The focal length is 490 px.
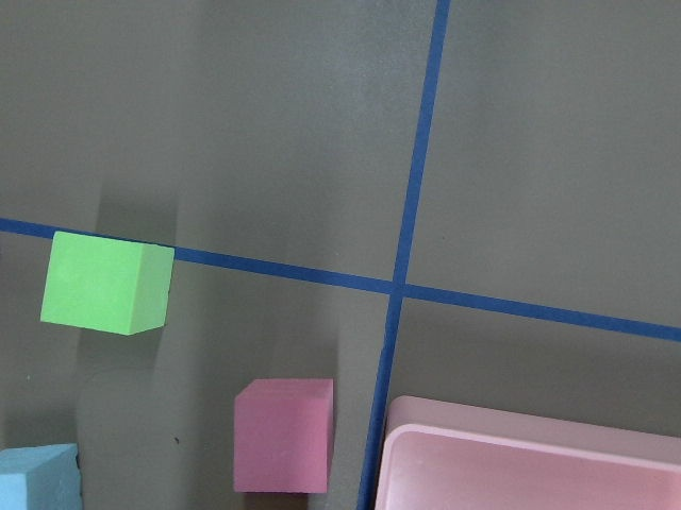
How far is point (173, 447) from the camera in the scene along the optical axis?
0.379m

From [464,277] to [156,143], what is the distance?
10.30 inches

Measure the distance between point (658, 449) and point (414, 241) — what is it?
210mm

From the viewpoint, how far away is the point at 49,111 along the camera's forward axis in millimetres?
390

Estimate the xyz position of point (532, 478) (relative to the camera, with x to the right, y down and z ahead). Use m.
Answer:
(0.144, 0.169, 0.367)

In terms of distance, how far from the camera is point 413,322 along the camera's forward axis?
0.376 meters

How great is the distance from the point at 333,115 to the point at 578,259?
8.57 inches

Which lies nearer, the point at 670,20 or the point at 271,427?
the point at 271,427

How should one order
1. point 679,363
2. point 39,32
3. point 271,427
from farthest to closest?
point 39,32
point 679,363
point 271,427

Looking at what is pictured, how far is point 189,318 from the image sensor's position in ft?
1.253

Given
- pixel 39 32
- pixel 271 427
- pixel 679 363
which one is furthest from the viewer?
pixel 39 32

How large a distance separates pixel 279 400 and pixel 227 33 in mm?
282

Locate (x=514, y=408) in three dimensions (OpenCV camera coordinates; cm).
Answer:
(13.2, 11.8, 37.2)

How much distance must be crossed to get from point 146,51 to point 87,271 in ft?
0.605

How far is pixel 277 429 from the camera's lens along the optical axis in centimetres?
31.5

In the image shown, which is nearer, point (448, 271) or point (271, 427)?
point (271, 427)

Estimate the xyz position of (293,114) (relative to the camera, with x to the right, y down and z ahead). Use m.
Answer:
(-0.037, -0.109, 0.383)

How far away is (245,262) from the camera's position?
382 millimetres

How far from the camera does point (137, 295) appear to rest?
32.7 cm

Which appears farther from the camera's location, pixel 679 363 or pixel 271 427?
pixel 679 363

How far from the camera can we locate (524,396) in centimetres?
37.1

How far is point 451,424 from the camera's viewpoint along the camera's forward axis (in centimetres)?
28.8

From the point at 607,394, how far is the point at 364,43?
327mm
